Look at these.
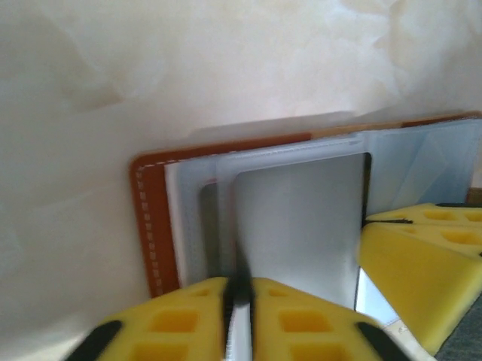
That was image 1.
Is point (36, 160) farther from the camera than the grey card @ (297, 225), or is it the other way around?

grey card @ (297, 225)

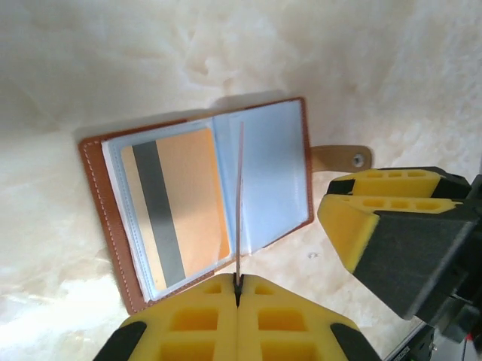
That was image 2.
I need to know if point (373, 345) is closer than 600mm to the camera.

Yep.

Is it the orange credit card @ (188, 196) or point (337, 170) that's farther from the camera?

point (337, 170)

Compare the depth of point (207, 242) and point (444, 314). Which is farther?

point (207, 242)

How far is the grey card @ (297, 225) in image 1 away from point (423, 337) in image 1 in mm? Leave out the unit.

50

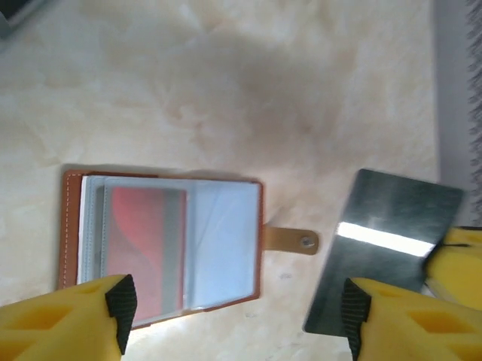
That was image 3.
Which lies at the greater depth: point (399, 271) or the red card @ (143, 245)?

red card @ (143, 245)

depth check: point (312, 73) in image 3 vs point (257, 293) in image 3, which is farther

point (312, 73) in image 3

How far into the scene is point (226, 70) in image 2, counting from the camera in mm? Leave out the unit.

184

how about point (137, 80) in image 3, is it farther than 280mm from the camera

Nope.

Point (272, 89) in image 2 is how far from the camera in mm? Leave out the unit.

207

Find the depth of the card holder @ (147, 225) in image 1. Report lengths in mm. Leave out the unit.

83

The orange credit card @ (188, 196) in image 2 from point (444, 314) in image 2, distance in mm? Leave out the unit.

142

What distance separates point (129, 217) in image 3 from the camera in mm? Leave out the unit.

186

